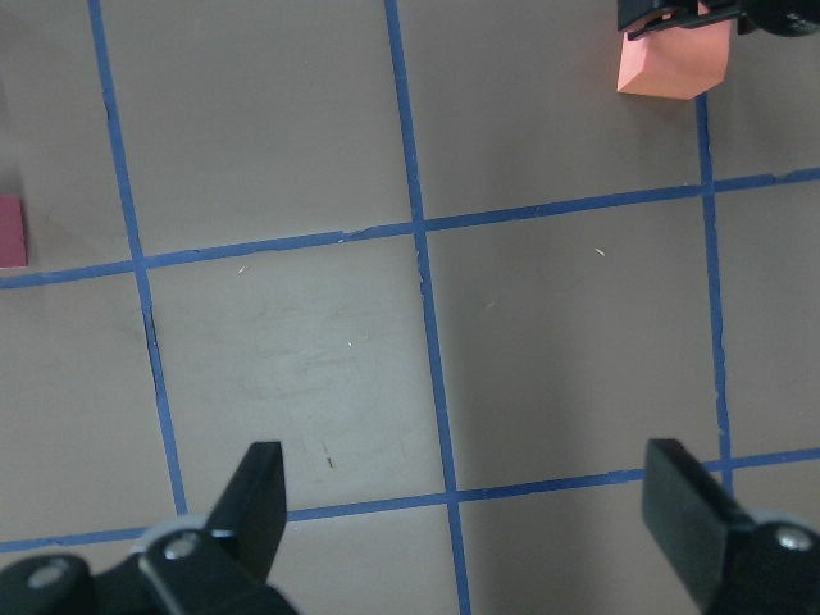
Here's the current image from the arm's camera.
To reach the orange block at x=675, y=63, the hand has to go right.
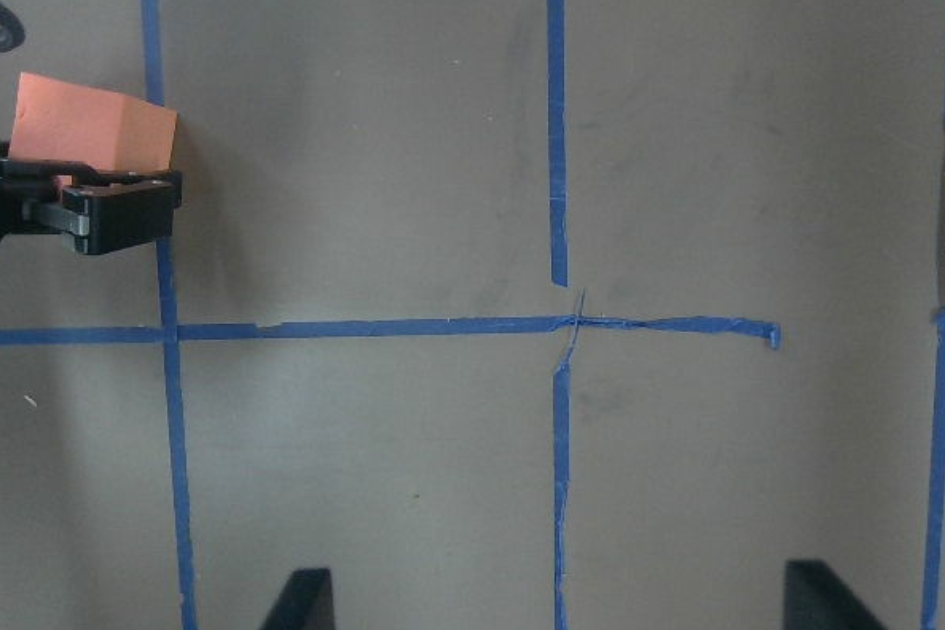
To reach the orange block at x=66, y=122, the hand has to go left.
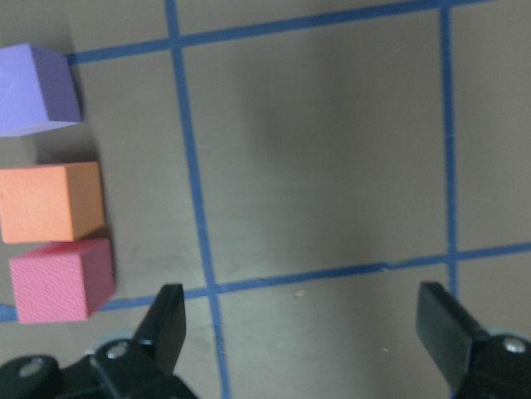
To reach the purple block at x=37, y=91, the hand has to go left.
